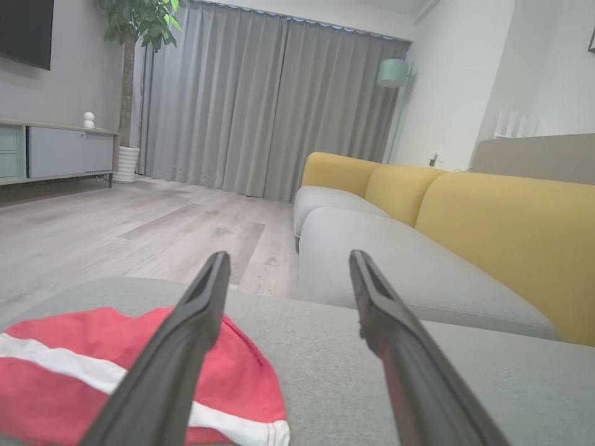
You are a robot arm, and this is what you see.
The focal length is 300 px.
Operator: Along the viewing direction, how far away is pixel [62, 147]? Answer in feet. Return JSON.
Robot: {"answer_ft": 6.5}
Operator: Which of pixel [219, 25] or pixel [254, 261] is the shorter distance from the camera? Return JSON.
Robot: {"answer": "pixel [254, 261]"}
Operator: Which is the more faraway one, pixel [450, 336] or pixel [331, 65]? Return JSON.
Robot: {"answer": "pixel [331, 65]"}
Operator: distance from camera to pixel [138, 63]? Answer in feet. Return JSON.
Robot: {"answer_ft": 11.1}
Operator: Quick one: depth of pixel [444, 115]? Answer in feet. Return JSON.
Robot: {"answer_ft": 7.6}
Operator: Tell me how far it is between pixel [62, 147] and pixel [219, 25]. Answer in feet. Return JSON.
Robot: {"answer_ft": 7.6}
